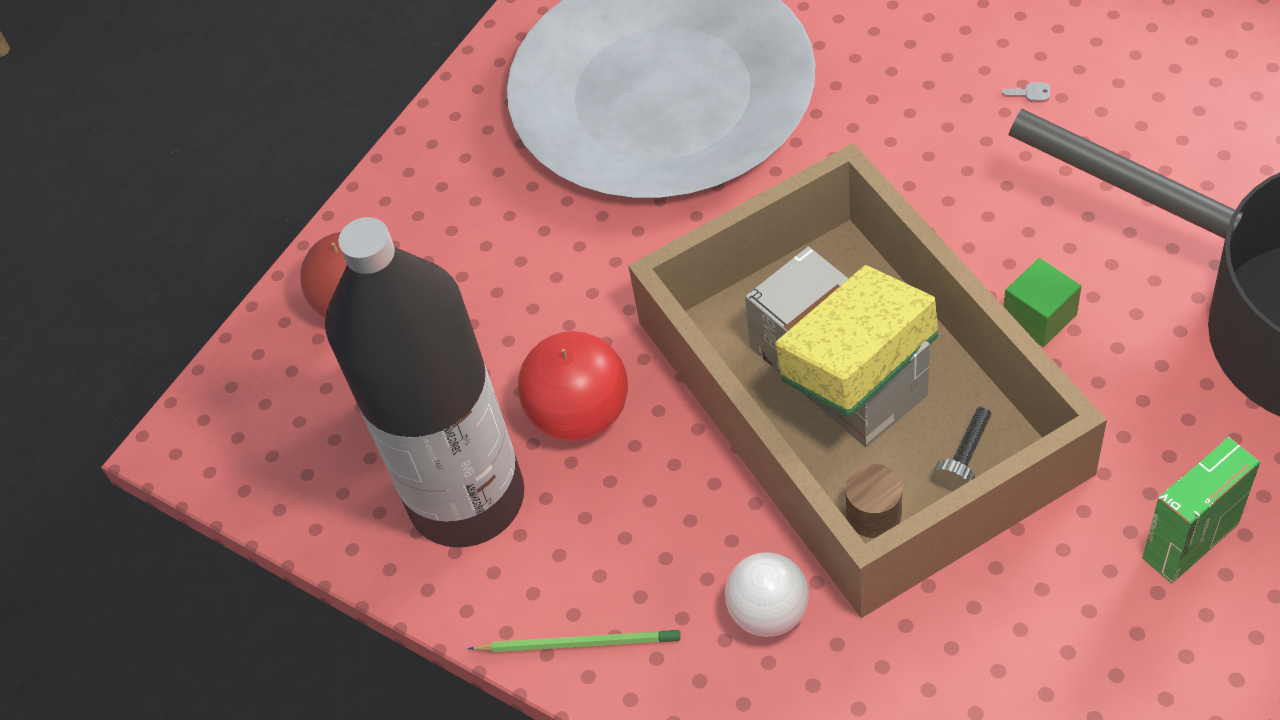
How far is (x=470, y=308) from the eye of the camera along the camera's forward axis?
139.9cm

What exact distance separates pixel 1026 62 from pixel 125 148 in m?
1.530

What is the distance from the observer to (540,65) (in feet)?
4.966

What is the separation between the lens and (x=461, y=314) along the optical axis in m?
1.107

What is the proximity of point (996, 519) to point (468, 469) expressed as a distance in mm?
362

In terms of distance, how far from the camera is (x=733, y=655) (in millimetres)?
1212

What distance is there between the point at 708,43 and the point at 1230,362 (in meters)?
0.518

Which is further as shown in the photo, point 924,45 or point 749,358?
point 924,45

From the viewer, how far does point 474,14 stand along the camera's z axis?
2.643 metres

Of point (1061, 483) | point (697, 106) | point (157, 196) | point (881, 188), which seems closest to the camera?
point (1061, 483)

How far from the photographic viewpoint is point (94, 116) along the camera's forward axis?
2615 mm

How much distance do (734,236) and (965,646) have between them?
13.77 inches

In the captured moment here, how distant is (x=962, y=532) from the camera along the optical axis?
120.2cm

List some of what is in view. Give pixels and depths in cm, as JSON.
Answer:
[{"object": "sponge", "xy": [857, 340], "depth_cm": 121.5}, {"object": "bolt", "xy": [963, 455], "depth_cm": 125.2}]

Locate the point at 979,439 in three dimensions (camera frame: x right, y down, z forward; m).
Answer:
(0.241, 0.057, 1.264)

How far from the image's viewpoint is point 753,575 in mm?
1182

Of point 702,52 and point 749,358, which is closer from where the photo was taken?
point 749,358

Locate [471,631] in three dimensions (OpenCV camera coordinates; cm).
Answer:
(-11.8, 19.0, 124.4)
